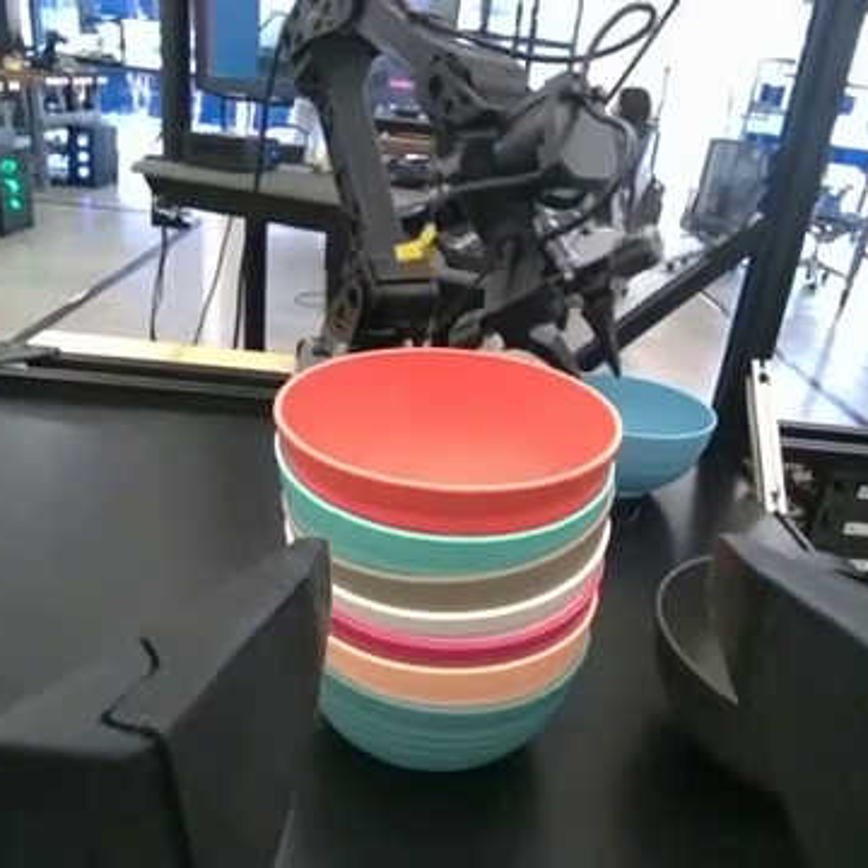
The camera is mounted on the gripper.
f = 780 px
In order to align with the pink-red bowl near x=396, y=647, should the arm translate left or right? Left
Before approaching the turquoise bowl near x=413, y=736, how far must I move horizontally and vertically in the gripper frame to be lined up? Left by 29 mm and down by 185 mm
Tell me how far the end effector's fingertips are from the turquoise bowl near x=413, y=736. Approximately 262 mm
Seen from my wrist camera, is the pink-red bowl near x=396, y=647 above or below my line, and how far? Down by 133 mm
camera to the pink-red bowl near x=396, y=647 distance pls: Approximately 320 mm
